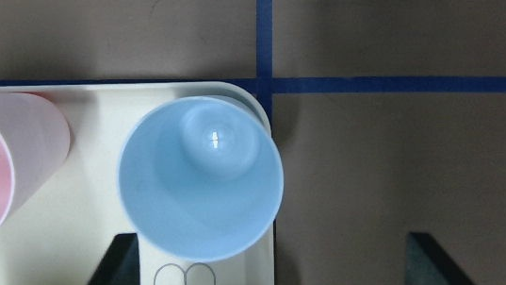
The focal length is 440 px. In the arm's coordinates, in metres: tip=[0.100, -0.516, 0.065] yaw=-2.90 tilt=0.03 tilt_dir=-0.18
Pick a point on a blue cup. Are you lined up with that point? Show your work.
Blue cup: pixel (201, 179)
Going straight down, the gripper lands at: (274, 218)
Gap right in the picture ≈ -0.036 m
Gap up in the picture ≈ 0.004 m
Picture right, in the arm's axes = (cos(yaw), sin(yaw)) = (cos(-2.90), sin(-2.90)) = (-0.971, -0.239)
Picture up, in the arm's axes = (-sin(yaw), cos(yaw)) = (0.239, -0.971)
Move = gap right · picture right + gap up · picture up = -0.036 · (-0.971, -0.239) + 0.004 · (0.239, -0.971) = (0.036, 0.005) m
Goal = tip + move = (0.100, -0.516) + (0.036, 0.005) = (0.136, -0.511) m
Length of the move = √(0.036² + 0.005²) = 0.036 m
Lined up (within 0.02 m)? 0.036 ≥ 0.02, so no
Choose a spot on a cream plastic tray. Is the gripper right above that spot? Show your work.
Cream plastic tray: pixel (46, 250)
Going straight down, the gripper lands at: (274, 218)
Gap right in the picture ≈ -0.125 m
Gap up in the picture ≈ -0.041 m
Picture right, in the arm's axes = (cos(yaw), sin(yaw)) = (cos(-2.90), sin(-2.90)) = (-0.971, -0.239)
Picture up, in the arm's axes = (-sin(yaw), cos(yaw)) = (0.239, -0.971)
Move = gap right · picture right + gap up · picture up = -0.125 · (-0.971, -0.239) + (-0.041) · (0.239, -0.971) = (0.112, 0.070) m
Goal = tip + move = (0.100, -0.516) + (0.112, 0.070) = (0.212, -0.446) m
Length of the move = √(0.112² + 0.070²) = 0.132 m
Lined up (within 0.02 m)? 0.132 ≥ 0.02, so no
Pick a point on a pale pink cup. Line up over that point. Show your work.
Pale pink cup: pixel (5, 142)
Going straight down, the gripper lands at: (274, 218)
Gap right in the picture ≈ -0.112 m
Gap up in the picture ≈ 0.034 m
Picture right, in the arm's axes = (cos(yaw), sin(yaw)) = (cos(-2.90), sin(-2.90)) = (-0.971, -0.239)
Picture up, in the arm's axes = (-sin(yaw), cos(yaw)) = (0.239, -0.971)
Move = gap right · picture right + gap up · picture up = -0.112 · (-0.971, -0.239) + 0.034 · (0.239, -0.971) = (0.117, -0.006) m
Goal = tip + move = (0.100, -0.516) + (0.117, -0.006) = (0.217, -0.522) m
Length of the move = √(0.117² + (-0.006)²) = 0.117 m
Lined up before the move (within 0.02 m)? 0.117 ≥ 0.02, so no
